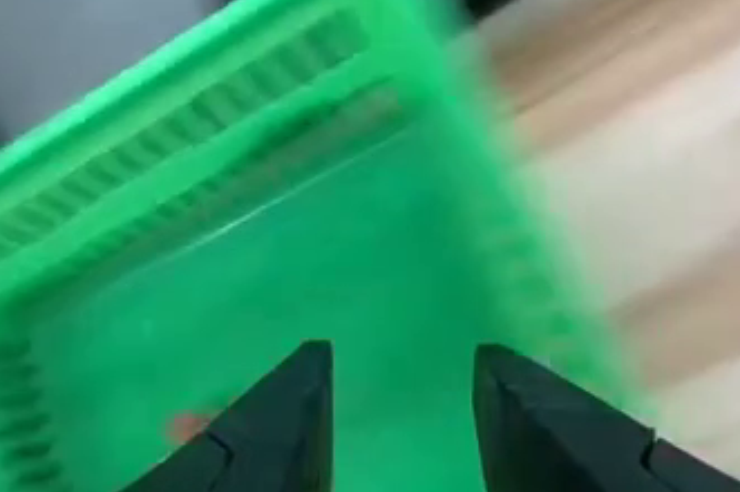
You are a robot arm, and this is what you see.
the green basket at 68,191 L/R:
left
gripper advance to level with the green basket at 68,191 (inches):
2.1
